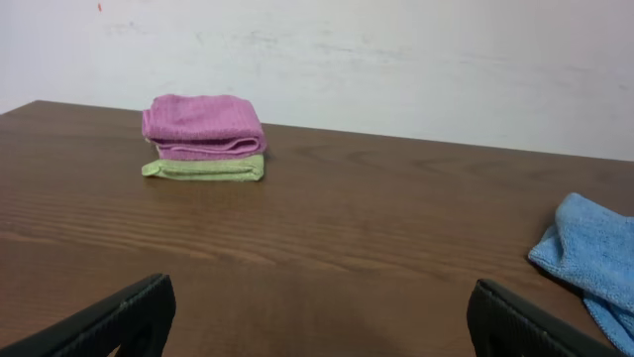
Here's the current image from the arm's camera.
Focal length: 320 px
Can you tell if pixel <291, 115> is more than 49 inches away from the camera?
no
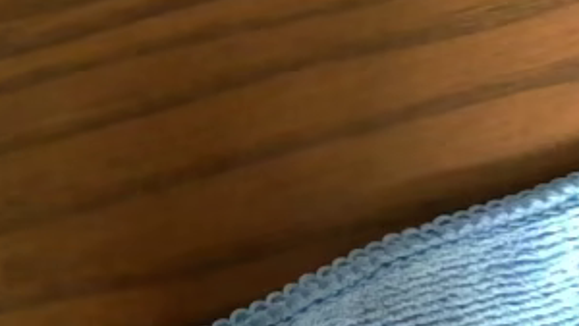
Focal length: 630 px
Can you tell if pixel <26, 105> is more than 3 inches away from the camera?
yes
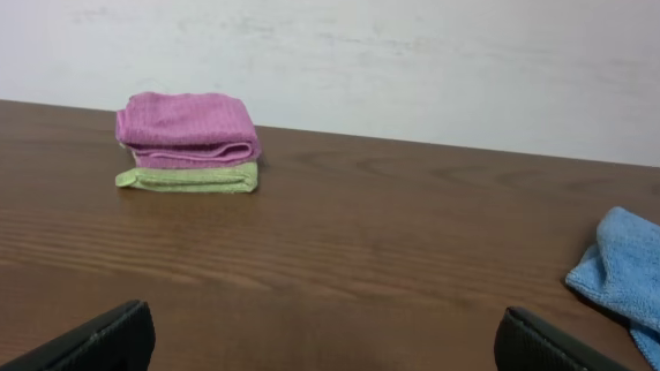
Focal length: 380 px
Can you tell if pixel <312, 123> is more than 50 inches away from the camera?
no
